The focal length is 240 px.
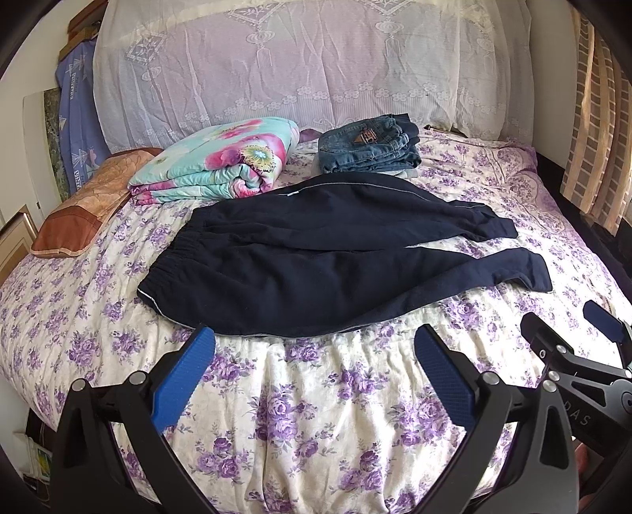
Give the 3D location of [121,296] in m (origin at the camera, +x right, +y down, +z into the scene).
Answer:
(-0.314, 0.060, 0.302)

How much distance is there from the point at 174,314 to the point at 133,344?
0.255 feet

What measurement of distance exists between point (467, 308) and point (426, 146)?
0.610 meters

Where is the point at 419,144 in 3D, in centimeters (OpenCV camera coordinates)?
(34.9, -37.9, 68.5)

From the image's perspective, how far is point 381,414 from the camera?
197 millimetres

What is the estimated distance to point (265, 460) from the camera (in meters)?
0.163

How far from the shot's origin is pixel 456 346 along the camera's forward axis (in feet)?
0.805

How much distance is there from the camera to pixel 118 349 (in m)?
0.226

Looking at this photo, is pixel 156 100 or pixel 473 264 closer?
pixel 473 264

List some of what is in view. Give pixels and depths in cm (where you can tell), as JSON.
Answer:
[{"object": "purple-flowered white bedspread", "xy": [316, 415], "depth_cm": 20.0}, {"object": "orange-brown pillow", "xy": [79, 210]}]

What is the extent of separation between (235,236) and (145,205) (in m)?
0.388

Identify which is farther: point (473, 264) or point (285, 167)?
point (285, 167)

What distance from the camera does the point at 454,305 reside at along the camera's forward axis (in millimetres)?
299

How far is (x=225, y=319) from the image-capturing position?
266 mm

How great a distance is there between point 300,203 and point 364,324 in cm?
29.5

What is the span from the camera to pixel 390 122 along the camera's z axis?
0.466 metres

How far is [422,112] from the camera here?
0.673 m

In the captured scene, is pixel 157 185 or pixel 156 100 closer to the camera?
pixel 157 185
